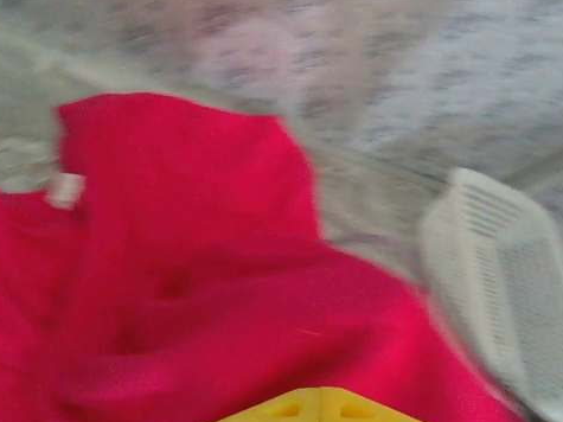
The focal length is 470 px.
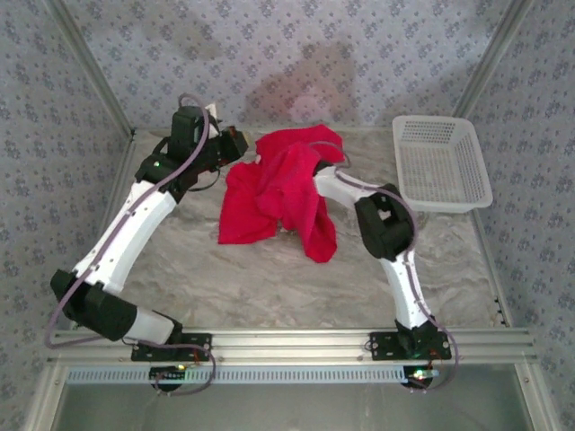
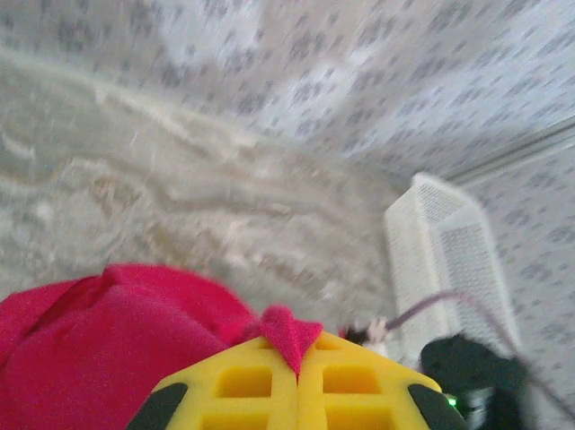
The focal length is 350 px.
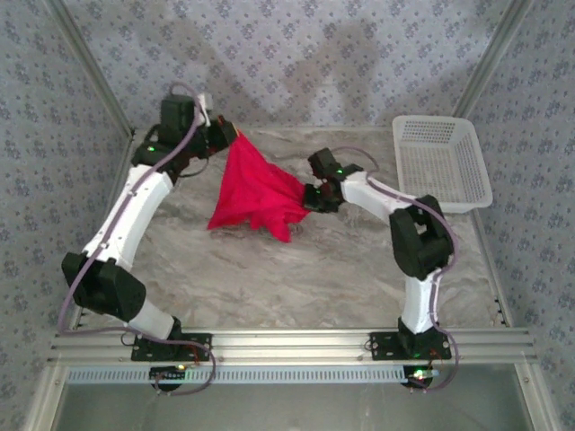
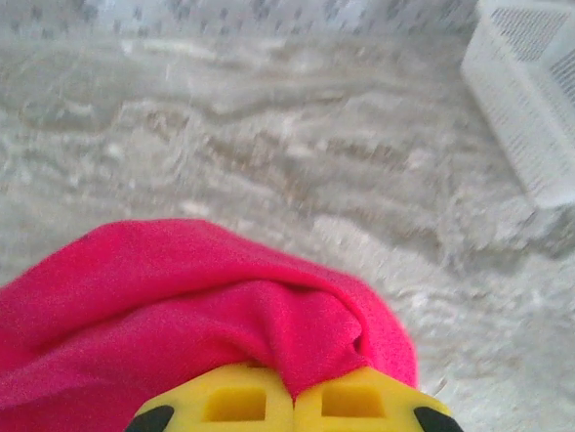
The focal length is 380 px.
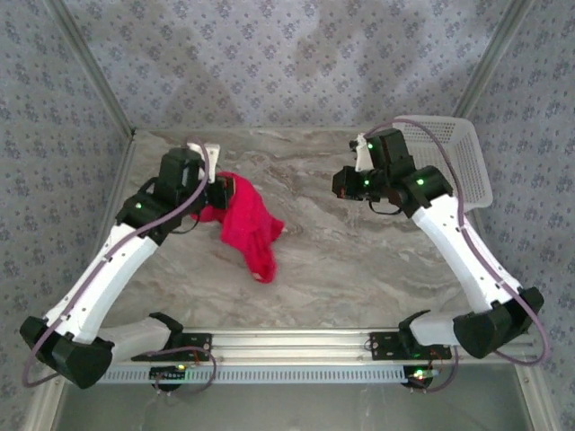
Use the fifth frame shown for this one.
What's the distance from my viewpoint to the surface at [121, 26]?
19.9 inches

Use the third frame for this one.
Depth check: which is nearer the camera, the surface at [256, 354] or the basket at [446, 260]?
The surface at [256, 354]

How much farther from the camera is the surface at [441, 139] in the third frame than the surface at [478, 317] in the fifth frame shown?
9.4 inches

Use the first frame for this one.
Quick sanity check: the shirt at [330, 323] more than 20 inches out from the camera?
No

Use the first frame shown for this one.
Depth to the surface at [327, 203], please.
24.1 inches

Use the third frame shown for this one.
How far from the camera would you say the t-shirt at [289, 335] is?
3.2 inches

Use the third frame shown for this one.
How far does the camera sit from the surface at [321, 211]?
23.5 inches

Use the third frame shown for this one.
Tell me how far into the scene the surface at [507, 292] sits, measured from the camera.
28.6 inches

